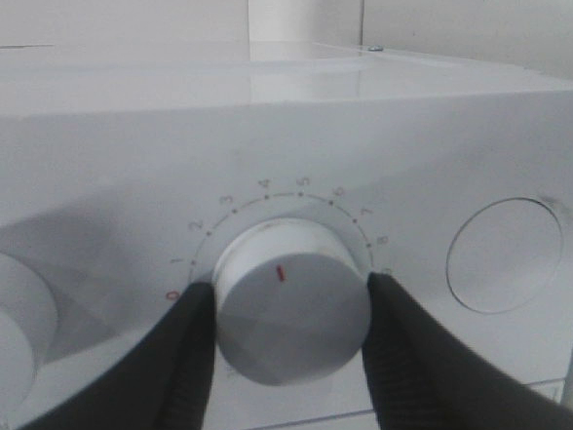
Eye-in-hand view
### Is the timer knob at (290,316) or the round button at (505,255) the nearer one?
The timer knob

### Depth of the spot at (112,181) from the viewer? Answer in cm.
About 10.8 cm

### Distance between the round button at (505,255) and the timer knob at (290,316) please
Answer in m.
About 0.064 m

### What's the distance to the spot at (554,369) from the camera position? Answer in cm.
About 15.4 cm

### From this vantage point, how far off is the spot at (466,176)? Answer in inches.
About 4.9 in

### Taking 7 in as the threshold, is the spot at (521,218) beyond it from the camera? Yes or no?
No

